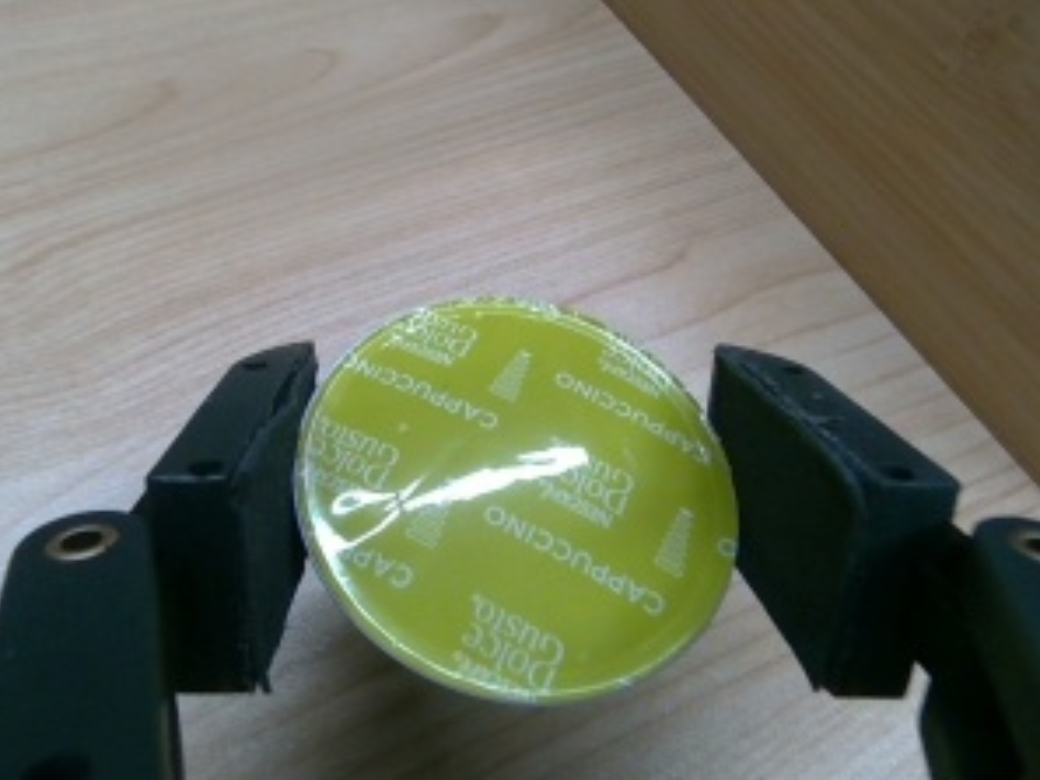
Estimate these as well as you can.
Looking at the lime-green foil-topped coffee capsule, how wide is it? ~45 millimeters
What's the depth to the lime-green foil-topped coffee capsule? ~75 millimeters
